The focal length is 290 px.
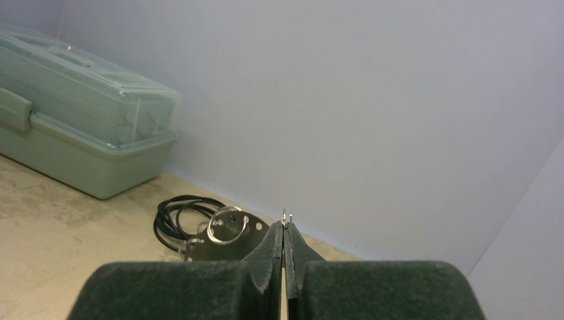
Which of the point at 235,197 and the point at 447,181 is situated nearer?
the point at 447,181

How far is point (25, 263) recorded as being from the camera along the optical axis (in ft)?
1.208

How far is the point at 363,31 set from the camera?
62.0cm

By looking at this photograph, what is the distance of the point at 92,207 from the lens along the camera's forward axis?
0.512 metres

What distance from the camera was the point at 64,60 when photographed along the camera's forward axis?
508 mm

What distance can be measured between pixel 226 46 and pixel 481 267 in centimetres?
79.9

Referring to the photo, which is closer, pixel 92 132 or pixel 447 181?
pixel 92 132

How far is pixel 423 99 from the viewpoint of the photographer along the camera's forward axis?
63.4 cm

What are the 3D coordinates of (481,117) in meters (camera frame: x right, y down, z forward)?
(0.424, -0.101, 0.624)

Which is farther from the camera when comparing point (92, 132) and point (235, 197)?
point (235, 197)

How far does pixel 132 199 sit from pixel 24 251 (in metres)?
0.207

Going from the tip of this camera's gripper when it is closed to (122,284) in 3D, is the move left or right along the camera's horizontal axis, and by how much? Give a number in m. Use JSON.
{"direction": "left", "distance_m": 0.017}

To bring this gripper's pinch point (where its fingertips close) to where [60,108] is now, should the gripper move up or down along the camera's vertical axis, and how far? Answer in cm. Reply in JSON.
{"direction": "up", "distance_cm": 12.3}

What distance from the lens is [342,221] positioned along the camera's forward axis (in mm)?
733

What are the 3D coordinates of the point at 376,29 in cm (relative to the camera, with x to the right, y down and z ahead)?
(19.2, -28.9, 61.5)

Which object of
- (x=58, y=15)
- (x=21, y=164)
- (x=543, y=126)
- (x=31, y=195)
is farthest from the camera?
(x=58, y=15)

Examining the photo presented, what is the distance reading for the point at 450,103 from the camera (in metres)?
0.627

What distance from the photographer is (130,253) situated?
1.471ft

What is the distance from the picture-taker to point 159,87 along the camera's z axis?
0.612 m

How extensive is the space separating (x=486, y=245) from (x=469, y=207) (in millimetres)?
108

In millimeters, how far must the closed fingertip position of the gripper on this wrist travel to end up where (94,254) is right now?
410

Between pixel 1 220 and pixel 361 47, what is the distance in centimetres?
70.2

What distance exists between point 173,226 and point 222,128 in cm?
29.0

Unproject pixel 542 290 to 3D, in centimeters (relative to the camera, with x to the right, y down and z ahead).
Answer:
(45.9, 22.7, 51.4)

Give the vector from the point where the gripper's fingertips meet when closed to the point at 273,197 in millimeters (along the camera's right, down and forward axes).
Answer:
(-34, 59, 598)

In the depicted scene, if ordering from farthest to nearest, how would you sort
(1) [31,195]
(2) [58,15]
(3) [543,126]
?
(2) [58,15]
(3) [543,126]
(1) [31,195]
